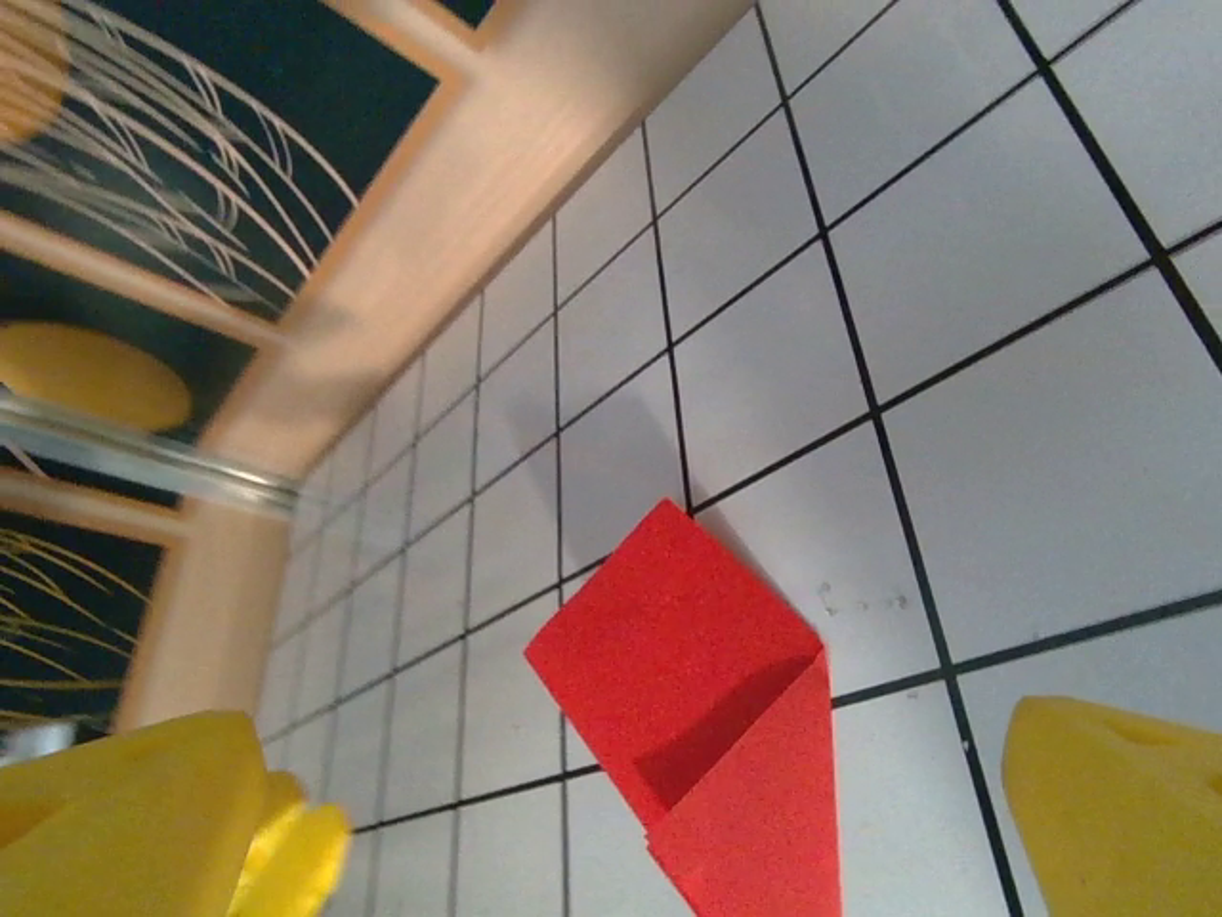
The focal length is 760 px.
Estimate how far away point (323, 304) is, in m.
0.680
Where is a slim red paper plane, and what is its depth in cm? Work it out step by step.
Location: (680, 667)
Edge pixels: (621, 792), (826, 661)
Size in the image = sqrt((826 - 621)**2 + (792 - 661)**2) = 243 px
True size ~ 9.5 cm
Distance = focal length * true size / size in the image = 760 * 9.5 / 243 = 29.7 cm
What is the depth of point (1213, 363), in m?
0.206
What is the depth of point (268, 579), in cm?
89.6
